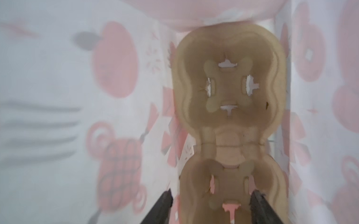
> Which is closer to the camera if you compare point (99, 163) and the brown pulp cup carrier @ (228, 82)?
point (99, 163)
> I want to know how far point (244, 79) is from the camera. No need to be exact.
4 inches
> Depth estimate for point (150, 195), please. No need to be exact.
4 inches
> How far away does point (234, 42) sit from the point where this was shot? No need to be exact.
4 inches
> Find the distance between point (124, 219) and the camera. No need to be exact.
4 inches
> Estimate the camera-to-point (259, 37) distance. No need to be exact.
4 inches
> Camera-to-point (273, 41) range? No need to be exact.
3 inches
